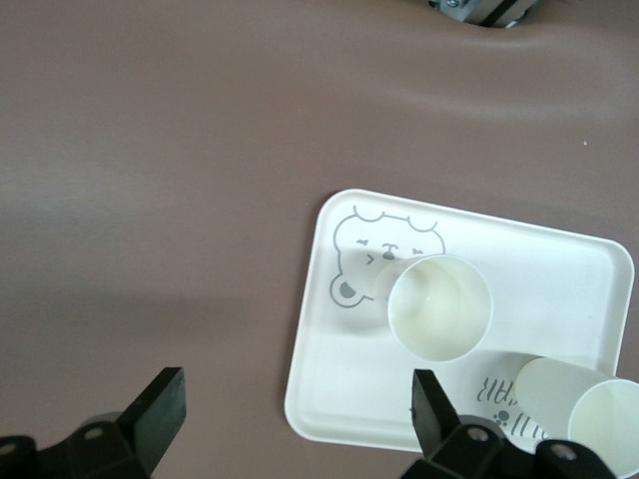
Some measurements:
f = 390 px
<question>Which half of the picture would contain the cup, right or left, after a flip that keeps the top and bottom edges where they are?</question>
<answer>left</answer>
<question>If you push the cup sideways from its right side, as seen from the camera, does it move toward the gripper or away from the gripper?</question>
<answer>toward the gripper</answer>
